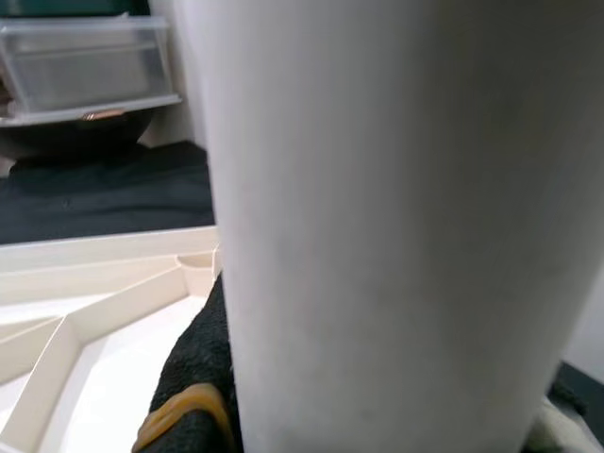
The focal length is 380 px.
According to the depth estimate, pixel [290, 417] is 2.4 inches from the camera.
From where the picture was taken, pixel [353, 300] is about 2.0 inches away.
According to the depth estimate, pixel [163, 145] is 31.6 inches from the camera.
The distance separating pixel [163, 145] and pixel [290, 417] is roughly 32.2 inches.
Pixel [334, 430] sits 2.4 inches from the camera.
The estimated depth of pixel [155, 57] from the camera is 29.4 inches.
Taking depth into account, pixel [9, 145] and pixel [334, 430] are 33.8 inches apart.
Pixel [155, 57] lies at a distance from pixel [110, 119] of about 5.9 inches.
